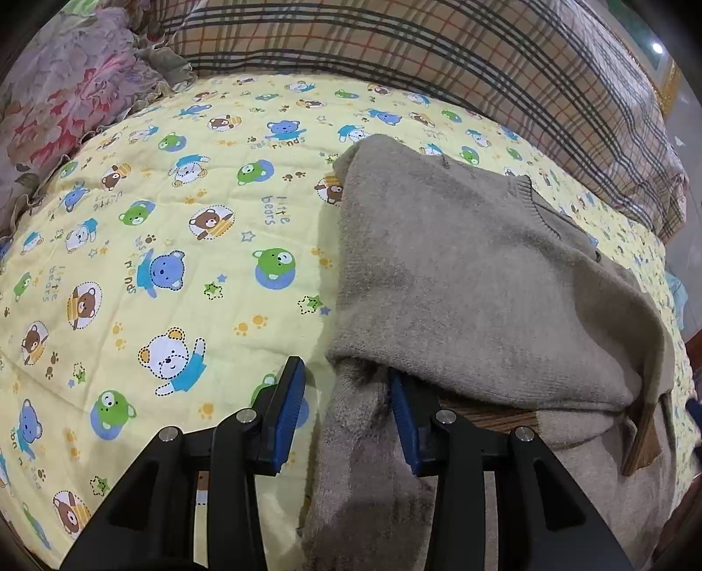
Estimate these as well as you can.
please estimate depth for the yellow bear-print bedspread at pixel (167, 246)
Measure in inches. 5.0
Find the depth of the hanging beige sleeve at pixel (351, 461). Measure in inches. 3.7
what depth is pixel (162, 375) at
Measure in inches. 3.7
closer one? pixel (522, 147) / pixel (409, 359) pixel (409, 359)
Verify: pixel (173, 195) has smaller depth from the camera than pixel (377, 516). True or false? false
Which has the larger distance to the camera, pixel (312, 222) or pixel (250, 120)? pixel (250, 120)
Pixel (522, 147) from pixel (173, 195), distance? Measure in inches. 15.8
